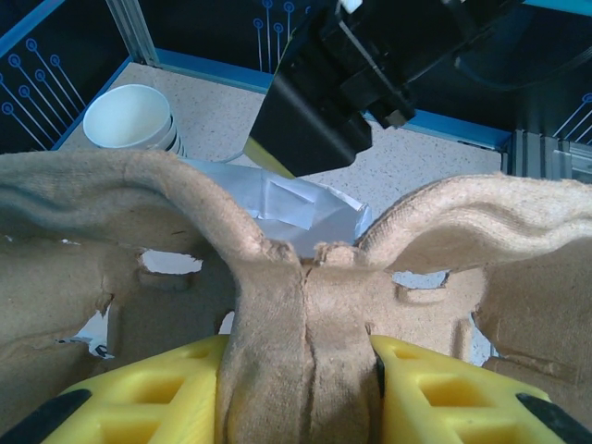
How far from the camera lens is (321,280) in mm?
73

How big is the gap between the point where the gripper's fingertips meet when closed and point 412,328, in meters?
0.038

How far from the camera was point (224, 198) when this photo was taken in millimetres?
72

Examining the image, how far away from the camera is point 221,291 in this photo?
0.328ft

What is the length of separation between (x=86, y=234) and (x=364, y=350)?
0.242 feet

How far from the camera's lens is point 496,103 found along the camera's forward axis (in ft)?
1.954

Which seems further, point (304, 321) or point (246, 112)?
point (246, 112)

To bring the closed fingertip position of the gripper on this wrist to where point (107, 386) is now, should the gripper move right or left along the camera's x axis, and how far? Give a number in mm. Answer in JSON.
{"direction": "left", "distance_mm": 35}

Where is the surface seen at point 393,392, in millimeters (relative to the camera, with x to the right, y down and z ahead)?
(18, 31, 64)

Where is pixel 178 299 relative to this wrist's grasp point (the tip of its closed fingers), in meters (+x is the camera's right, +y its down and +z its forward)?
(-0.035, -0.012, 0.012)

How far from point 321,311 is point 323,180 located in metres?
0.502

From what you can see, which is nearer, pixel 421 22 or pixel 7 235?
pixel 7 235

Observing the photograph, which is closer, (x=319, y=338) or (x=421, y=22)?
(x=319, y=338)

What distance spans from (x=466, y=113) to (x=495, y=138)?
66 mm

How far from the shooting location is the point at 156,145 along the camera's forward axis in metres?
0.374

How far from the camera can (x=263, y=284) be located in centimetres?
7.1

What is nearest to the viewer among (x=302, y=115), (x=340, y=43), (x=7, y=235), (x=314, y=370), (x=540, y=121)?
(x=314, y=370)

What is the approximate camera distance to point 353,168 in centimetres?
57.9

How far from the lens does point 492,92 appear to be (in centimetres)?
58.3

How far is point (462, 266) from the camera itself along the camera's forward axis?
3.94 inches

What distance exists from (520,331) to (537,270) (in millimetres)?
22

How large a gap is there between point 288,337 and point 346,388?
0.047ft

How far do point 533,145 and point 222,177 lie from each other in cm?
58.7

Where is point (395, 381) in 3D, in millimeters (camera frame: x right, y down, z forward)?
(18, 30, 66)

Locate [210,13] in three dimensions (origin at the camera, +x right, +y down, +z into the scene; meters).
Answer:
(-0.150, -0.364, 0.625)

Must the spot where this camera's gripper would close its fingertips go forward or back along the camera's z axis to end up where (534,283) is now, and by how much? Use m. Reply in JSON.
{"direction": "forward", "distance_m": 0.022}

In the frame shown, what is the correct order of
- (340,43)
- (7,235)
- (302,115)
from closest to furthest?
(7,235) → (340,43) → (302,115)
